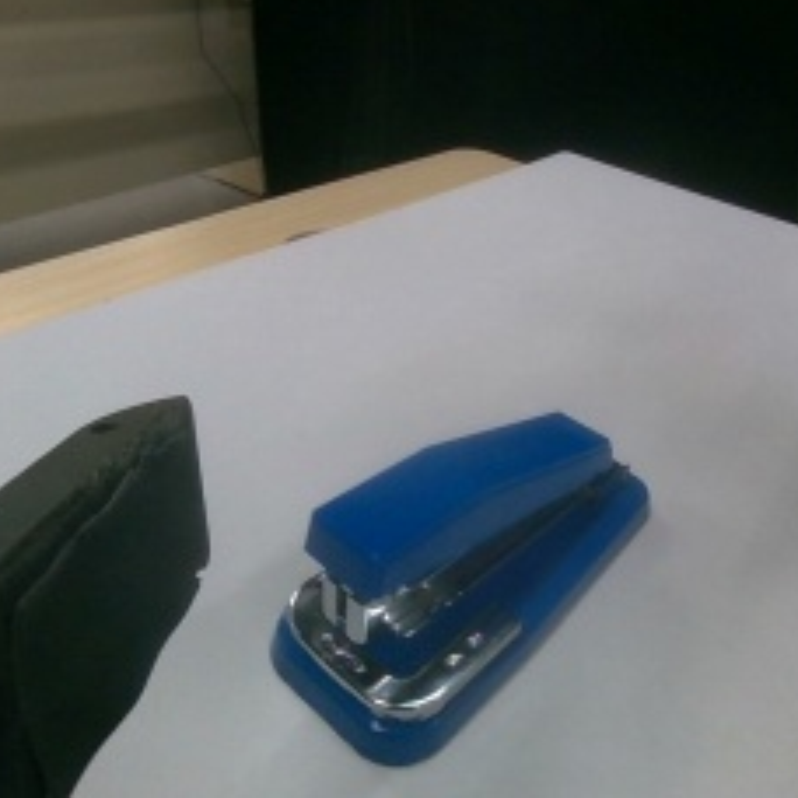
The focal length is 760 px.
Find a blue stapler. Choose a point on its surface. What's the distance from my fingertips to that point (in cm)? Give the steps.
Where the fingertips would meet: at (537, 428), depth ≈ 11.4 cm
Blue stapler: at (463, 544), depth ≈ 19.5 cm
Forward = object depth - fingertip depth = 19.5 - 11.4 = 8.1 cm
Right of the fingertips ≈ -1.2 cm
Down from the fingertips ≈ 3.5 cm
Straight-line distance = √(forward² + right² + down²) = √(8.1² + (-1.2)² + 3.5²) = 8.9 cm
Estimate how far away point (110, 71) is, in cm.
144.9
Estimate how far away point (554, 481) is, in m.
0.226
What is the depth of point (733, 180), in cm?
84.6
